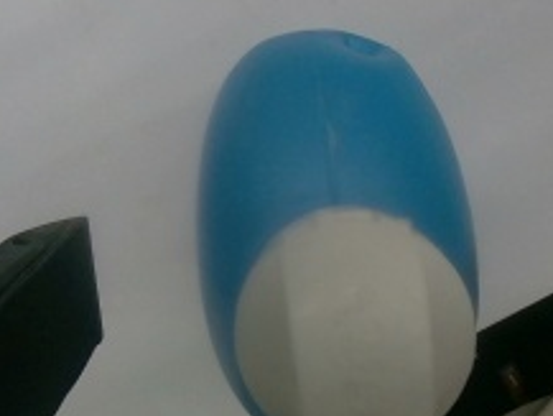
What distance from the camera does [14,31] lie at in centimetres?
26.3

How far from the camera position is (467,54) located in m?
0.29

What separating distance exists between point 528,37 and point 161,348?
25.0 centimetres

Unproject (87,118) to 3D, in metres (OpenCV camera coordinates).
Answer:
(-0.090, -0.043, 0.266)

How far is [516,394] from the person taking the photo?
18.74 inches

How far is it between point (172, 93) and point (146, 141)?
2.6cm

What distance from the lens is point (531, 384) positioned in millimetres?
471

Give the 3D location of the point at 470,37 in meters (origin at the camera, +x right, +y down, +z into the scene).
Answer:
(0.103, -0.091, 0.290)

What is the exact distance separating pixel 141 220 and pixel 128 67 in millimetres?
73

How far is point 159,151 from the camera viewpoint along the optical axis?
0.873 feet

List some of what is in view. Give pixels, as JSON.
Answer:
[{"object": "white cap", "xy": [358, 366]}, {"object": "blue oval bottle", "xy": [332, 164]}]

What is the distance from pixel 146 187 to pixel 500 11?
206mm

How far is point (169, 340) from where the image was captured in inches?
10.83

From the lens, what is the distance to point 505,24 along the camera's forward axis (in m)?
0.29

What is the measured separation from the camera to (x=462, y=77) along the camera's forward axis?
292mm
